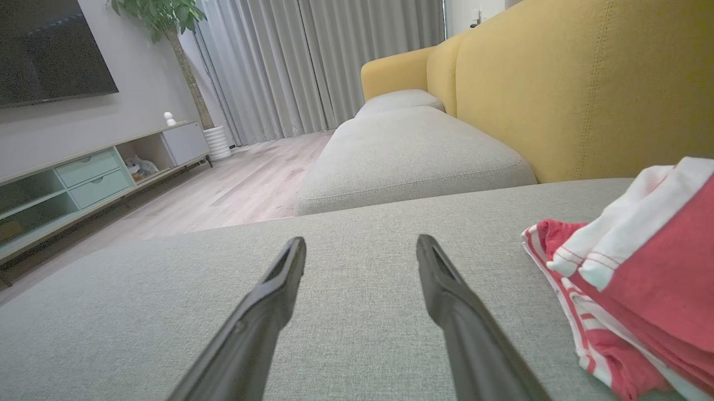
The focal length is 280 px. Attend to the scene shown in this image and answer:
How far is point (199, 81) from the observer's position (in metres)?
3.23

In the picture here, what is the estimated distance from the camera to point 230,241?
407mm

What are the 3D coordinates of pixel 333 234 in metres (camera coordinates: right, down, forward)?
(-0.032, 0.015, 0.358)

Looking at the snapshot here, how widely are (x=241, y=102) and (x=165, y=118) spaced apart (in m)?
1.13

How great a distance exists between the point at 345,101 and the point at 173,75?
1932mm

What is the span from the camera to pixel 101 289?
1.157 feet

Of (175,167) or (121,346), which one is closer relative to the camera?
(121,346)

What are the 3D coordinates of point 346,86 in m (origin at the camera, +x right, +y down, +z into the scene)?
(-0.145, -1.720, 3.432)

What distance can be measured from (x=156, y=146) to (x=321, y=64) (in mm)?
2078

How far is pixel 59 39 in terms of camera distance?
179.7 centimetres

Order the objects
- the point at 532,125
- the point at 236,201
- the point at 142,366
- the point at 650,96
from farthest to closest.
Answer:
the point at 236,201 > the point at 532,125 > the point at 650,96 > the point at 142,366

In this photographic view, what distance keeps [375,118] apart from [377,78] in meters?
1.70

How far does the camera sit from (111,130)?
2220 millimetres

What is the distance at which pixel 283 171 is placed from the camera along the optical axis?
86.29 inches

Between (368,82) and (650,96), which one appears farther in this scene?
(368,82)

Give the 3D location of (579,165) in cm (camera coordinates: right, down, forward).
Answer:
(42.0, -10.8, 50.7)

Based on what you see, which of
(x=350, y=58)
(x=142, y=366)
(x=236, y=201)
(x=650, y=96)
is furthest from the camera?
(x=350, y=58)

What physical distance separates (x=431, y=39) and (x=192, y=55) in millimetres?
2810

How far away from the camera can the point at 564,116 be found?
50.7cm

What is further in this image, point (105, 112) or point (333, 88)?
point (333, 88)

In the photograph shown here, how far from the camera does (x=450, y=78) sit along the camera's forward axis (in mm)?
1485

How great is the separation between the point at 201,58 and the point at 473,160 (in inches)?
157.92

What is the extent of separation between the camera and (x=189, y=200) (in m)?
2.01
